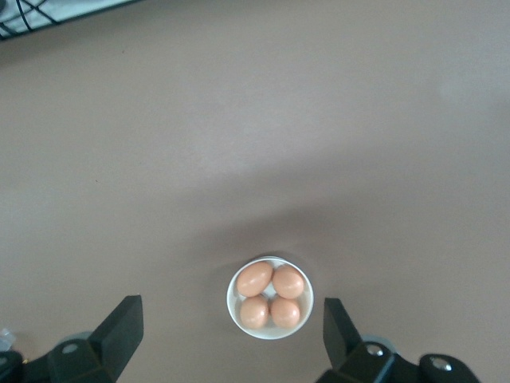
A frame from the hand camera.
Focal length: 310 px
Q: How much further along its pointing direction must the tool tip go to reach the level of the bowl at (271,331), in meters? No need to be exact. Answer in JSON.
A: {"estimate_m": 0.26}
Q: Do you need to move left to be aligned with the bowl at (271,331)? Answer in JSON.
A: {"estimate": false}
